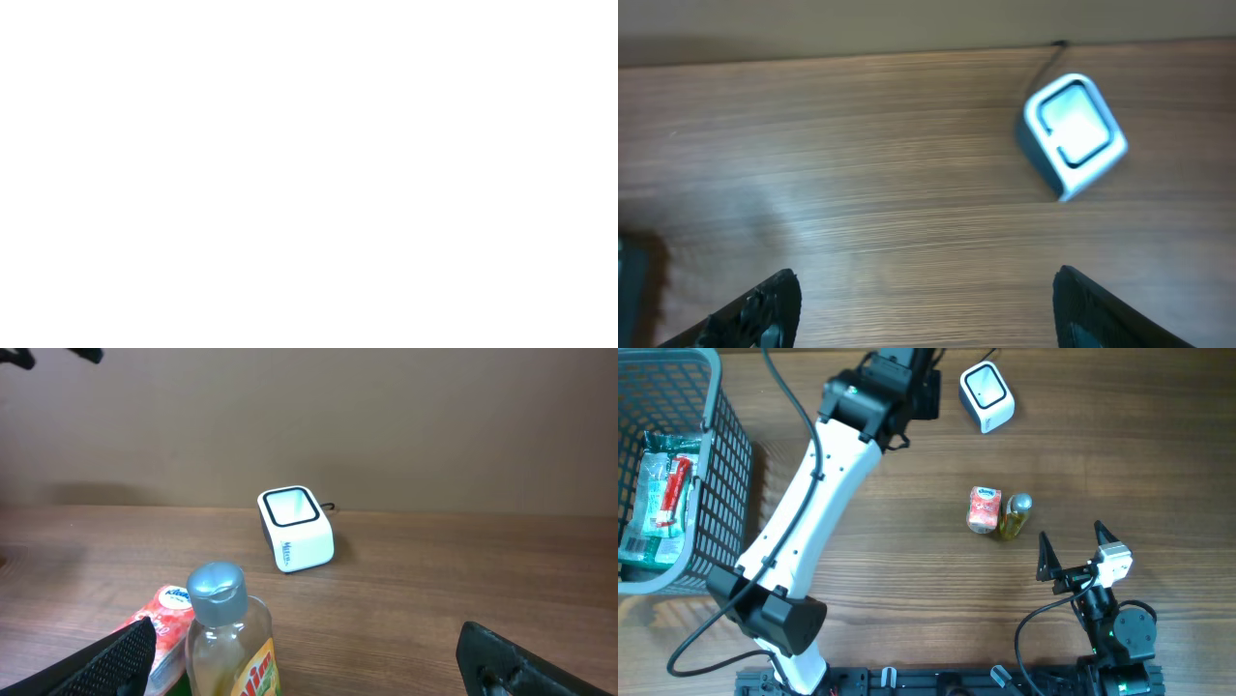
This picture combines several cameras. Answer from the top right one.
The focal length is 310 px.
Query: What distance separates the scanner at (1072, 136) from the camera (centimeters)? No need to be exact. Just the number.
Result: 34
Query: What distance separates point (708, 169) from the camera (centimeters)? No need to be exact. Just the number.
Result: 42
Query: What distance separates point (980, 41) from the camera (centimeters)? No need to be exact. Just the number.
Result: 45
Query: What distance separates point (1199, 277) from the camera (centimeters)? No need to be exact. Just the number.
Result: 36
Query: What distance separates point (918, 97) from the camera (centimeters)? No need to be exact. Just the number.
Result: 44
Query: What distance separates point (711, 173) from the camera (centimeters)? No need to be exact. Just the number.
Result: 42
